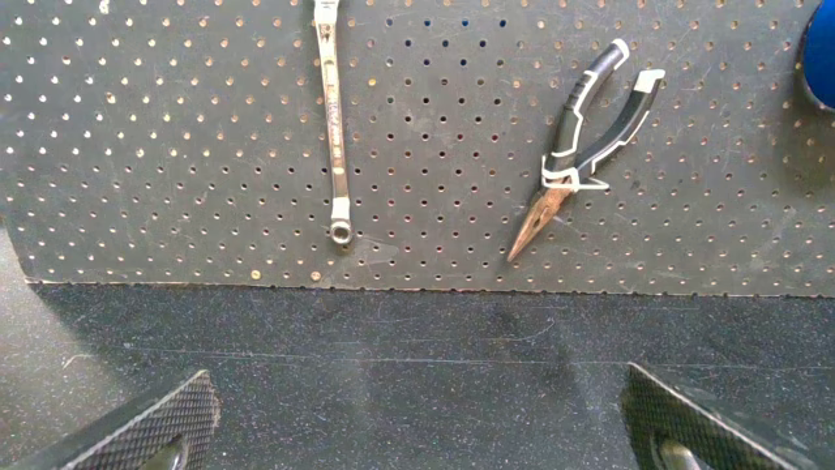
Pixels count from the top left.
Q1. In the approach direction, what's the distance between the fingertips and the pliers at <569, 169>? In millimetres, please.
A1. approx. 231 mm

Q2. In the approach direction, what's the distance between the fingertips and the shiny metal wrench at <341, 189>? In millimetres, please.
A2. approx. 241 mm

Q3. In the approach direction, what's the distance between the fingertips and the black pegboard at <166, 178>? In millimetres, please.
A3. approx. 242 mm

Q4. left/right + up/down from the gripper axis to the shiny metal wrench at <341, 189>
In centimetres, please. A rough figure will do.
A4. 7 cm to the left, then 4 cm down

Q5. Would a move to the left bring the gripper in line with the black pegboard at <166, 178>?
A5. yes

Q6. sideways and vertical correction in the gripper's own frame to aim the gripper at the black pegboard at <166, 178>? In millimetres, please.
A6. 212 mm to the left, then 36 mm down

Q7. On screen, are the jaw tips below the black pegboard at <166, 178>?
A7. yes

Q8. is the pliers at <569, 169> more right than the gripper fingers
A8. yes

